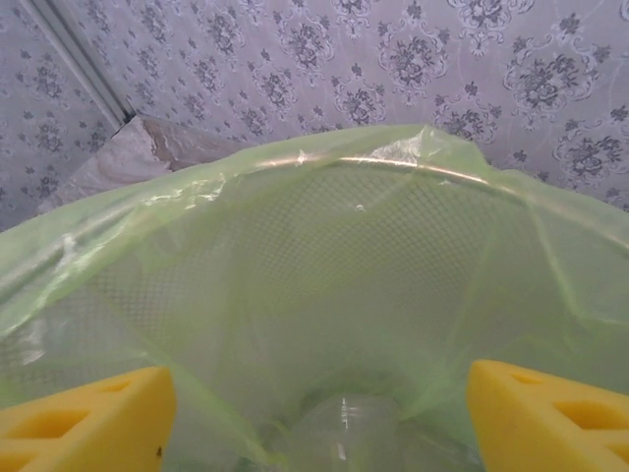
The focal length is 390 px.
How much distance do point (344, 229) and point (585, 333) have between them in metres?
0.087

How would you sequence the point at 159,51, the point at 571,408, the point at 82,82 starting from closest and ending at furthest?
the point at 571,408 → the point at 159,51 → the point at 82,82

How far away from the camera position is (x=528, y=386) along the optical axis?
0.074 metres

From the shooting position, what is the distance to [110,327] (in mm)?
152

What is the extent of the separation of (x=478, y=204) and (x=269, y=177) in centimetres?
7.2

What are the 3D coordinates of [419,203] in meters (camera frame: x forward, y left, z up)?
(0.133, -0.036, 0.012)

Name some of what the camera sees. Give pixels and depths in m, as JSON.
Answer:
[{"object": "bin", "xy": [393, 163], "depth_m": 0.132}, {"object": "translucent green bag", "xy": [324, 276], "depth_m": 0.184}]

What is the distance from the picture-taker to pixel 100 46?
59.4cm

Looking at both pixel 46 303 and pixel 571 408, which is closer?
pixel 571 408

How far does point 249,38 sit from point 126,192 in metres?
0.359

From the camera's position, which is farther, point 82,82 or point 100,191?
point 82,82

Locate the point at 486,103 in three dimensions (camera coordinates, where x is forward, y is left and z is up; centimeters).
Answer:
(35.2, -15.8, 12.3)

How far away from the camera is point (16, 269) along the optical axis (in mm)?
128

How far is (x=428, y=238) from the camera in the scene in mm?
138

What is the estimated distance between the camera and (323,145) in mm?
140

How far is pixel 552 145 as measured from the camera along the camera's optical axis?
1.152 feet

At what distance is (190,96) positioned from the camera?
0.579 metres

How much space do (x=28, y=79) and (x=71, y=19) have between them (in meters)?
0.111
